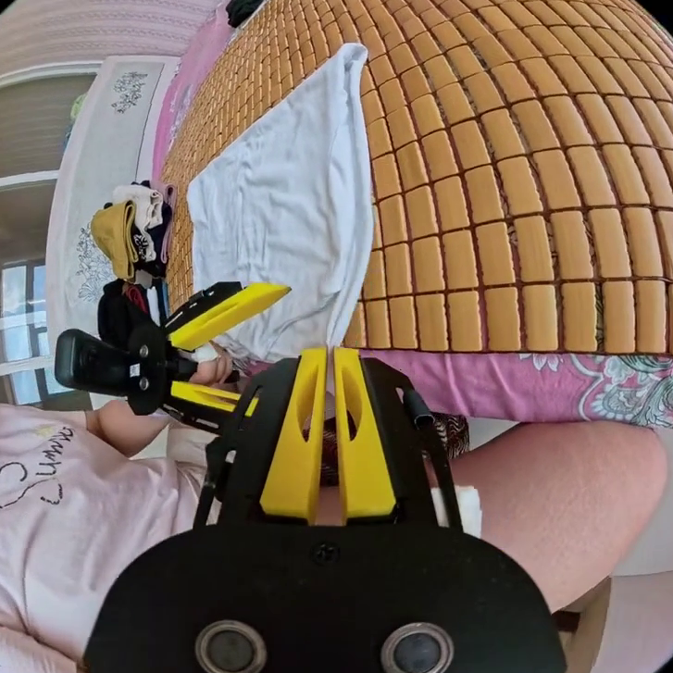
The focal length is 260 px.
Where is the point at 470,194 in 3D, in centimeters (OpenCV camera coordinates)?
(8.1, -8.6, 13.3)

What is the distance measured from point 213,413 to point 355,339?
120 millimetres

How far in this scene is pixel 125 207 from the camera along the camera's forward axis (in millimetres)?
529

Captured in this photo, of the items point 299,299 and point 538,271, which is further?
point 299,299

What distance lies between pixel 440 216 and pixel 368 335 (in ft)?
0.326

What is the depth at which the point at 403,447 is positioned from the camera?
70 millimetres

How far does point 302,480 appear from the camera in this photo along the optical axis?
0.061 m

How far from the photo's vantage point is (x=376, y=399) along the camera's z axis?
87 mm

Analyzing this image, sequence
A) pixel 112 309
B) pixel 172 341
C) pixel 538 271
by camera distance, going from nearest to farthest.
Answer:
pixel 538 271, pixel 172 341, pixel 112 309

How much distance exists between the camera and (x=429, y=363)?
0.169 meters

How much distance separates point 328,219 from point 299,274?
0.061m

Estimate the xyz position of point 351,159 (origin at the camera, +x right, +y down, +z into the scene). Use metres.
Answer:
(0.013, -0.141, 0.181)

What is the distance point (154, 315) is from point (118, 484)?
64.9 cm

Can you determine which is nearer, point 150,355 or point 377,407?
point 377,407

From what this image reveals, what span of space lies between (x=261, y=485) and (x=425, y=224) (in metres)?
0.168

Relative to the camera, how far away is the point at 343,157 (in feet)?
0.594

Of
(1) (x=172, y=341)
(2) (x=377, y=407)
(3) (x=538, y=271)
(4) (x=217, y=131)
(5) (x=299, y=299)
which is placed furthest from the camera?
(4) (x=217, y=131)

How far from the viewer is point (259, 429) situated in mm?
75

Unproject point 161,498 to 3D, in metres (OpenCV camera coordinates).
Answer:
(-0.201, 0.184, 0.221)

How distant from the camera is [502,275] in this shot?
5.04 inches

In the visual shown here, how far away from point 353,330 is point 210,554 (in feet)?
0.606

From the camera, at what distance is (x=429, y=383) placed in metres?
0.174

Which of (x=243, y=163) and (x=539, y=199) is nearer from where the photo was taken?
(x=539, y=199)
